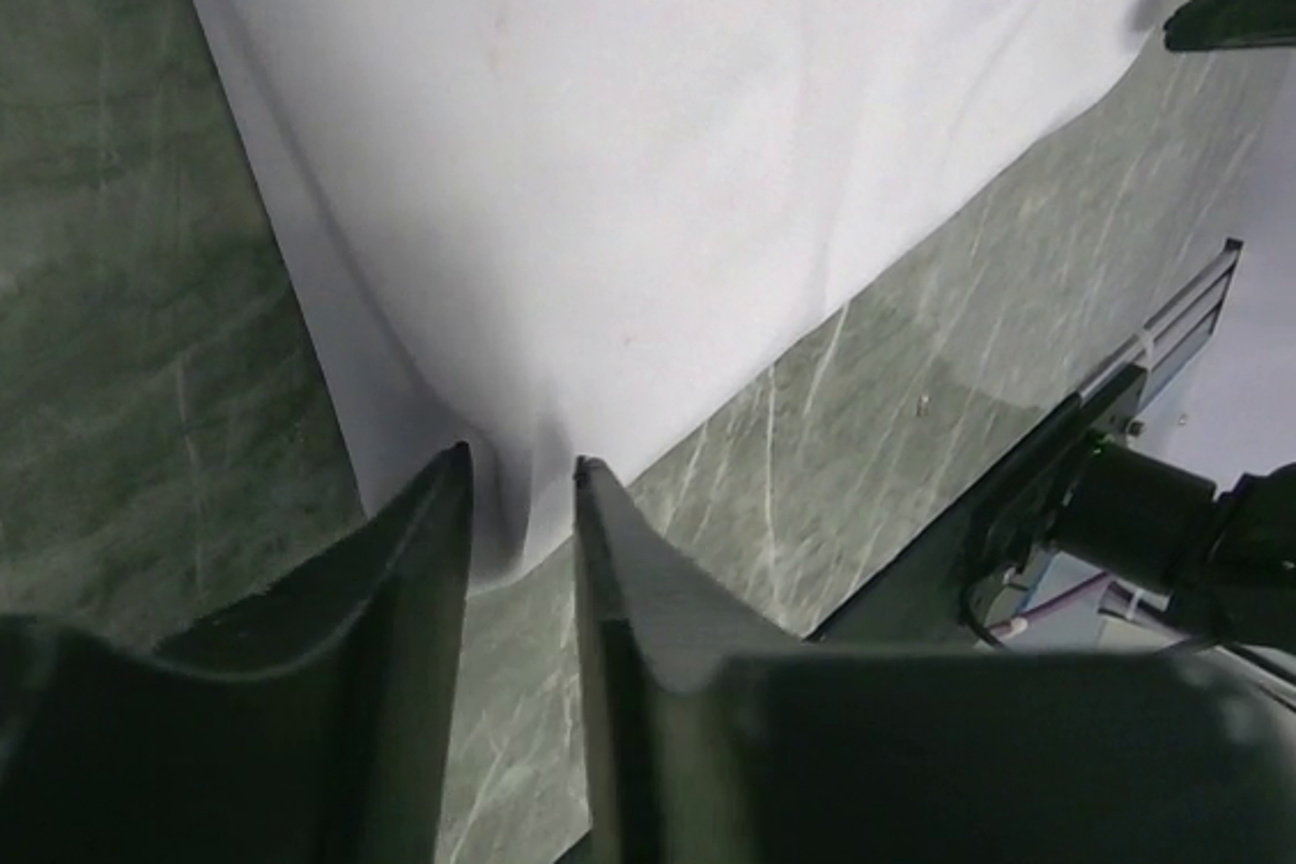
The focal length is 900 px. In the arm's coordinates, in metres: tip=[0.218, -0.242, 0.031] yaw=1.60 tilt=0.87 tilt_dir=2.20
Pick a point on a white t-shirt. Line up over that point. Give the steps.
White t-shirt: at (699, 86)
Going straight down, the gripper lands at: (507, 465)
Gap right in the picture ≈ 0.043 m
Gap up in the picture ≈ 0.059 m
Picture right, in the arm's axes = (cos(yaw), sin(yaw)) = (cos(1.60), sin(1.60)) = (-0.029, 1.000)
Picture up, in the arm's axes = (-sin(yaw), cos(yaw)) = (-1.000, -0.029)
Move = gap right × picture right + gap up × picture up = 0.043 × (-0.029, 1.000) + 0.059 × (-1.000, -0.029) = (-0.060, 0.041) m
Target = tip + move = (0.218, -0.242) + (-0.060, 0.041) = (0.158, -0.201) m
Length of the move = √((-0.060)² + 0.041²) = 0.073 m
Lined up already (within 0.02 m)? 0.073 ≥ 0.02, so no
